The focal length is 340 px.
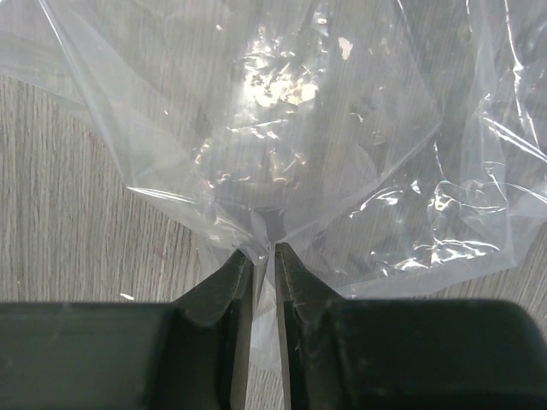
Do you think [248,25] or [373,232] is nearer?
[248,25]

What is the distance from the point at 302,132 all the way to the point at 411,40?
7.0 centimetres

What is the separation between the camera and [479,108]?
17.2cm

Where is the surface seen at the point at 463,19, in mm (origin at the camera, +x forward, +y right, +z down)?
(162, 95, -93)

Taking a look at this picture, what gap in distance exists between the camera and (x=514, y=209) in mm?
186

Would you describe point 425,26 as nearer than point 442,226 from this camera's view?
Yes

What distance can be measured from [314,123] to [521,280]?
0.156 metres

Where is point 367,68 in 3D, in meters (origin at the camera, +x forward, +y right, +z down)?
(0.169, 0.050, -0.071)

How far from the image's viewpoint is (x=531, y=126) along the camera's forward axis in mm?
175

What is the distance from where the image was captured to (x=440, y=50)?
0.166 meters

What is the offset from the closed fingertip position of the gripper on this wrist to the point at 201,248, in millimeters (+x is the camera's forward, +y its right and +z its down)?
(44, -37, 5)

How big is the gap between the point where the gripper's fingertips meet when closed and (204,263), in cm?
6.0

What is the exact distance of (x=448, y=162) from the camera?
178mm

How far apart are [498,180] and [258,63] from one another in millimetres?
143

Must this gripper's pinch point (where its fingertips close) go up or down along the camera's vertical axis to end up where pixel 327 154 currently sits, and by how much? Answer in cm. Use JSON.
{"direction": "up", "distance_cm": 4.7}

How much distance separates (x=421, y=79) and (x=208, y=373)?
0.171m

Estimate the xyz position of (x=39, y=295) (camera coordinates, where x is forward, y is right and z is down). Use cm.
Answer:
(20.2, -14.0, 5.3)

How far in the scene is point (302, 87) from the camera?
17.1 centimetres

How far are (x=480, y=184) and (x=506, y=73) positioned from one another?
5.7 centimetres

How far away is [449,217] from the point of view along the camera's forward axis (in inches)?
7.32

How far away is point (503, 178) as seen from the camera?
18.1cm

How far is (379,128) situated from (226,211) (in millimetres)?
92

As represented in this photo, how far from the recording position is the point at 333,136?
0.176 m

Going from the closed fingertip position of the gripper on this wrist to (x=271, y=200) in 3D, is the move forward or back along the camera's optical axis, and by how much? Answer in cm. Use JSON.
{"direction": "forward", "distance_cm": 3.5}
